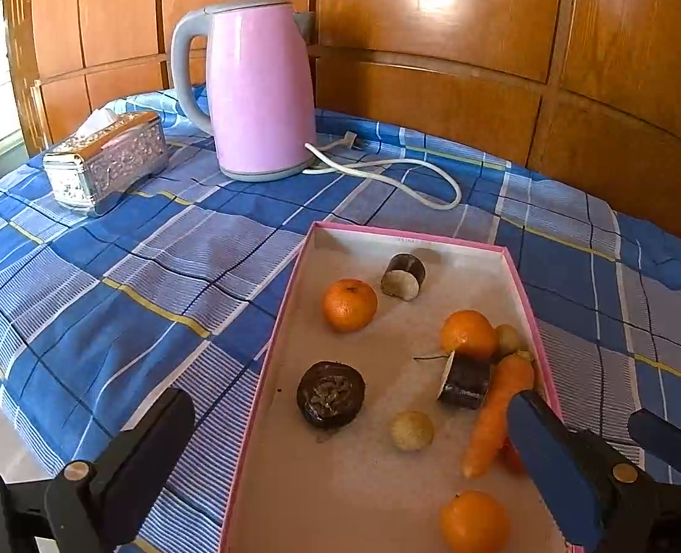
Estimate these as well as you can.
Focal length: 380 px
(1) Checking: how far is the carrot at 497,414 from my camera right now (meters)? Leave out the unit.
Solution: 0.204
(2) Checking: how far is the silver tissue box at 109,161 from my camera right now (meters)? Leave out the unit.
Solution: 0.419
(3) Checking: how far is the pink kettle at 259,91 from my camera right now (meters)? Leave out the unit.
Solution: 0.412
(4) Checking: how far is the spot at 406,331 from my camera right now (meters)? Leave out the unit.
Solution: 0.285
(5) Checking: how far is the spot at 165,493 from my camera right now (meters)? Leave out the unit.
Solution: 0.180
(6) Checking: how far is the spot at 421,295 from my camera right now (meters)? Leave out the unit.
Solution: 0.317
